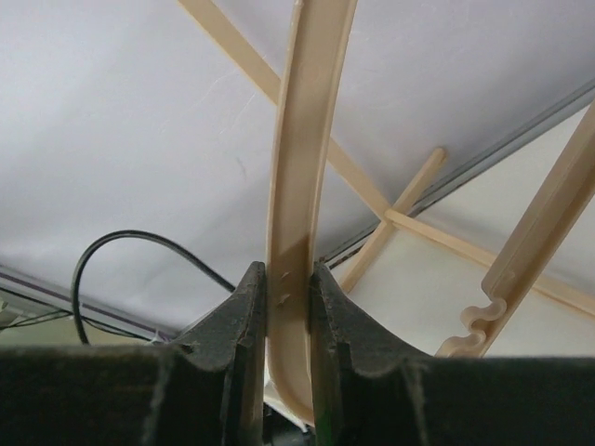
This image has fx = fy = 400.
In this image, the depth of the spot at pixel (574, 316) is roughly 43cm.
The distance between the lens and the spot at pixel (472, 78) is 56cm.
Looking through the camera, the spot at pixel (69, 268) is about 68cm away.
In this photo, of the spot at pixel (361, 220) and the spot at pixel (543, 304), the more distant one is the spot at pixel (361, 220).
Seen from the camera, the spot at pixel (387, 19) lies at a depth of 48cm.
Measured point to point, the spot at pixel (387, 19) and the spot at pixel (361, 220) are 33cm apart.
